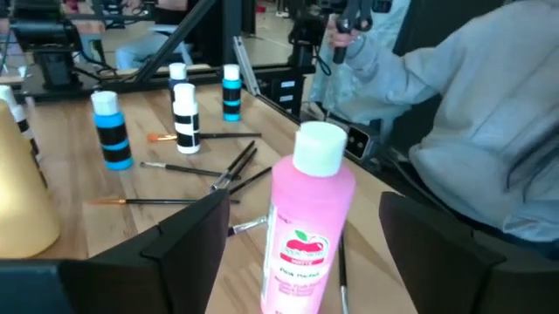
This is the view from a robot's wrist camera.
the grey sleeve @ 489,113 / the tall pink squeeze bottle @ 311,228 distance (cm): 43.6
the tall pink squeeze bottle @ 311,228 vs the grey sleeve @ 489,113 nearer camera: tall pink squeeze bottle
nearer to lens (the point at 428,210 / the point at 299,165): point at 428,210
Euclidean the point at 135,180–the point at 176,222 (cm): 32.7
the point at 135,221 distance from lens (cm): 30.4
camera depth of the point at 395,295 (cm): 25.7
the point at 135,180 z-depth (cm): 36.2
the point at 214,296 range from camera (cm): 24.1
